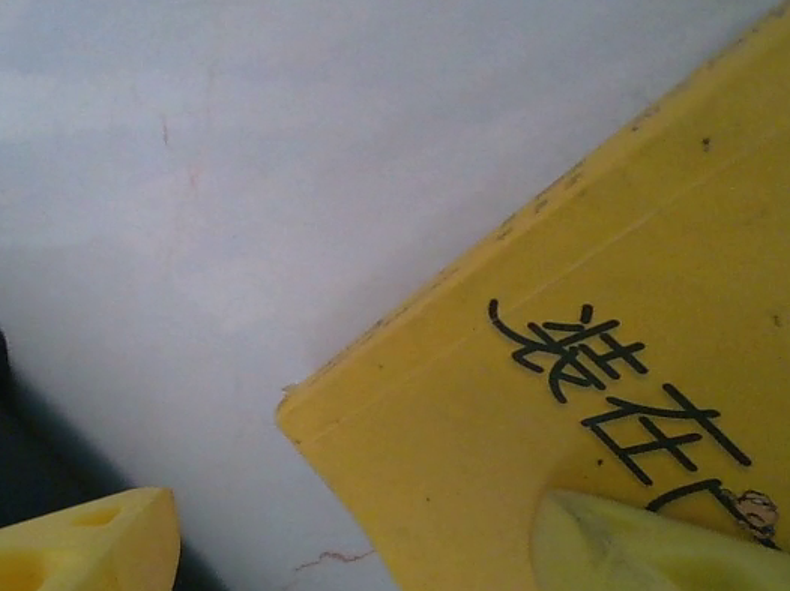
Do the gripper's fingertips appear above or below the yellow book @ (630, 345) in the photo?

In the photo, the gripper's fingertips are below the yellow book @ (630, 345).

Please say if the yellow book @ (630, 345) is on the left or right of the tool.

Confirmed: right.

